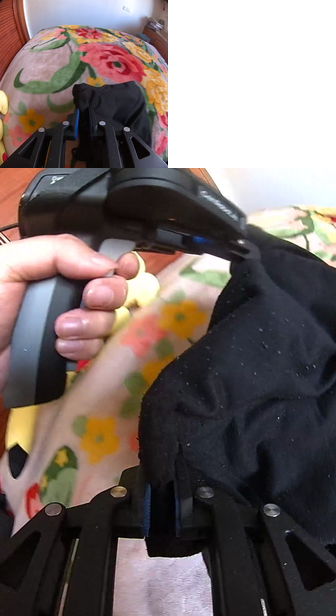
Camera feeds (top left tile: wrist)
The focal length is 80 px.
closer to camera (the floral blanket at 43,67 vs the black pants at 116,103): The black pants
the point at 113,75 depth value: 283 millimeters
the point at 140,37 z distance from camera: 1005 millimeters
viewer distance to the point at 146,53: 487 millimeters
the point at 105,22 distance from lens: 1061 millimeters
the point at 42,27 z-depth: 1003 millimeters
